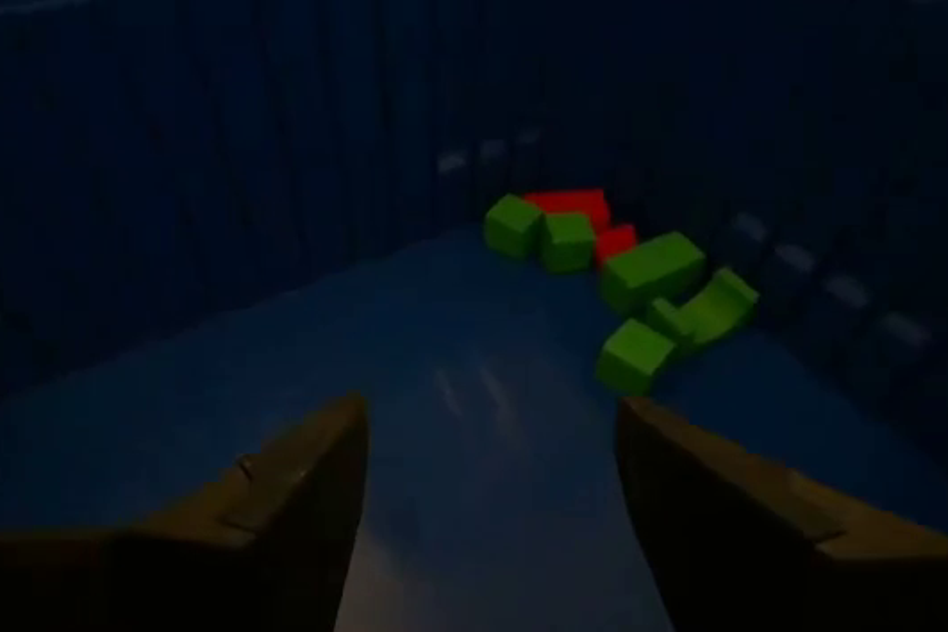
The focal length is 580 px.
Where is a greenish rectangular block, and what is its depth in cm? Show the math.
Position in the image: (568, 234)
Edges: (567, 215), (567, 272)
Size in the image = 272 − 215 = 57 px
Actual size ≈ 3.9 cm
Depth = focal length × actual size ÷ size in the image = 580 × 3.9 ÷ 57 = 39.7 cm
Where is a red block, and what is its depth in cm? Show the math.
Position in the image: (616, 240)
Edges: (595, 253), (635, 229)
Size in the image = √((635 − 595)² + (253 − 229)²) = 47 px
Actual size ≈ 3.4 cm
Depth = focal length × actual size ÷ size in the image = 580 × 3.4 ÷ 47 = 42.0 cm
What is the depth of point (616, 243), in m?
0.402
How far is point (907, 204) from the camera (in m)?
0.270
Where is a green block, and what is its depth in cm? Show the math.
Position in the image: (513, 218)
Edges: (502, 252), (522, 200)
Size in the image = √((522 − 502)² + (252 − 200)²) = 56 px
Actual size ≈ 3.8 cm
Depth = focal length × actual size ÷ size in the image = 580 × 3.8 ÷ 56 = 39.4 cm
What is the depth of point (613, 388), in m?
0.341
